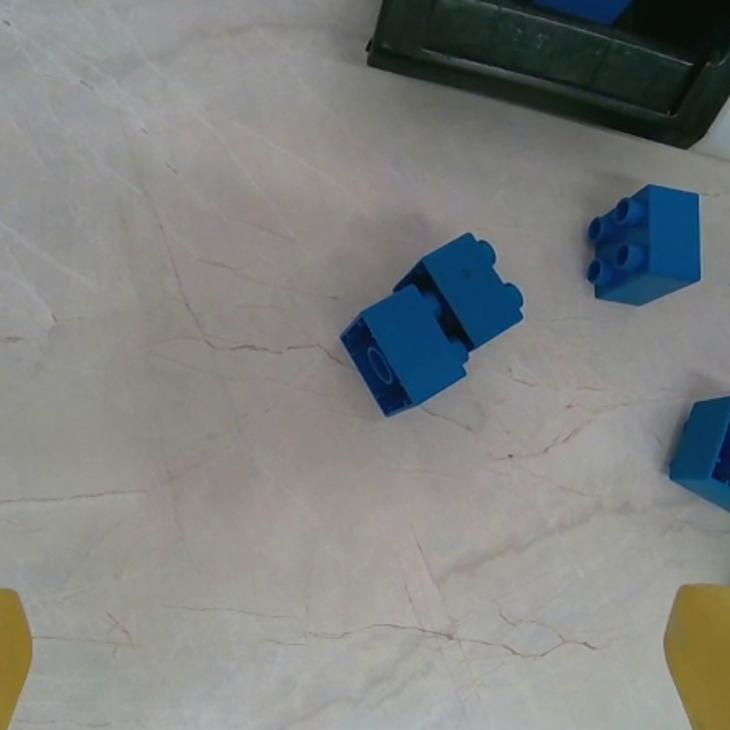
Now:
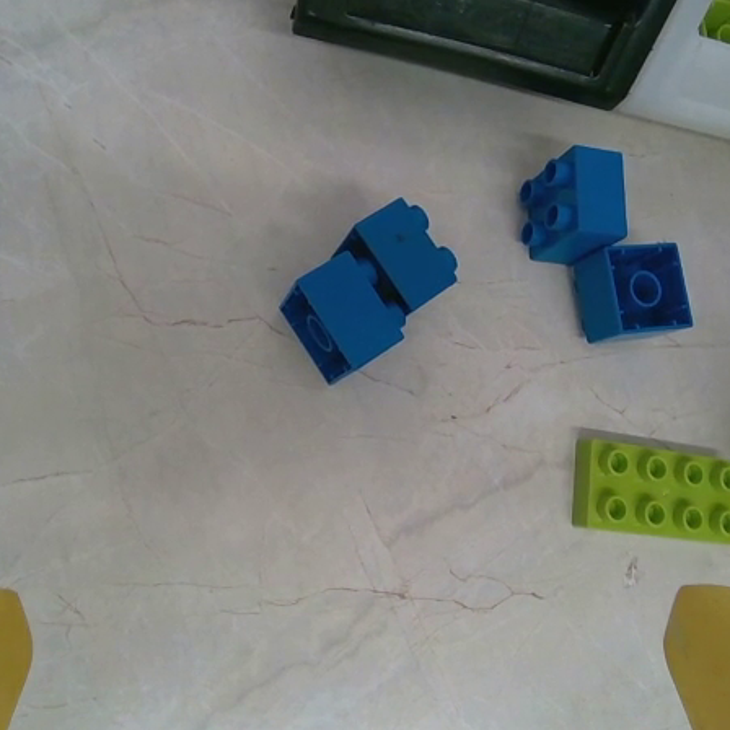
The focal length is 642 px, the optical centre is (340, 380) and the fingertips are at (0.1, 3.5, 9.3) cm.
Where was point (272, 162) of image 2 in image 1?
[340, 190]
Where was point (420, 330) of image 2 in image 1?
[480, 365]
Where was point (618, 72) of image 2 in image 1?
[697, 111]
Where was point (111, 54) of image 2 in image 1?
[188, 81]
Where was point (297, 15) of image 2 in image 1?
[372, 47]
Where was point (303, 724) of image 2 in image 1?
out of view
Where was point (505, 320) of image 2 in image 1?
[568, 358]
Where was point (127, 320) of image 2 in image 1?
[190, 342]
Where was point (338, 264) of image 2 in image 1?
[402, 298]
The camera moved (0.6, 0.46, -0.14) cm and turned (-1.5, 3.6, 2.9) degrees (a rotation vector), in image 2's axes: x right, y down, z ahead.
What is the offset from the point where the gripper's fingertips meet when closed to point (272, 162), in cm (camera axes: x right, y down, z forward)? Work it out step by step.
In image 1: (340, 190)
Lens distortion: small
Corrected for the turn = (340, 190) rotated by (1.5, -3.6, -2.9) degrees = (289, 172)
Parallax in x = 289 − 272 = 17 px
Pixels from centre = 289 − 340 = -51 px
Depth = (focal length × move right − pixels from centre × move ahead) ÷ parallax = (642 × 0.6 − (-51) × (-0.14)) ÷ 17 = (385.2 − 7.14) ÷ 17 = 378.06 ÷ 17 = 22.2 cm
Right of the camera = (x − centre x) × depth ÷ focal length = (272 − 340) × 22.2 ÷ 642 = -2.4 cm
Down from the camera = (y − centre y) × depth ÷ focal length = (162 − 380) × 22.2 ÷ 642 = -7.5 cm
From the fingertips = (right, down, depth) − fingertips = (-2.4, -7.5, 22.2) − (0.1, 3.5, 9.3) = (-2.5, -11.0, 12.9) cm
Between the fingers? no
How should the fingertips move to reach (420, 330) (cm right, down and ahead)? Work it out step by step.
In image 1: (480, 365)
Lens distortion: small
Corrected for the turn = (480, 365) rotated by (1.5, -3.6, -2.9) degrees = (437, 342)
Parallax in x = 437 − 420 = 17 px
Pixels from centre = 437 − 340 = 97 px
Depth = (focal length × move right − pixels from centre × move ahead) ÷ parallax = (642 × 0.6 − 97 × (-0.14)) ÷ 17 = (385.2 − (-13.58)) ÷ 17 = 398.78 ÷ 17 = 23.5 cm
Right of the camera = (x − centre x) × depth ÷ focal length = (420 − 340) × 23.5 ÷ 642 = 2.9 cm
Down from the camera = (y − centre y) × depth ÷ focal length = (330 − 380) × 23.5 ÷ 642 = -1.8 cm
From the fingertips = (right, down, depth) − fingertips = (2.9, -1.8, 23.5) − (0.1, 3.5, 9.3) = (2.8, -5.3, 14.2) cm
Between the fingers? no
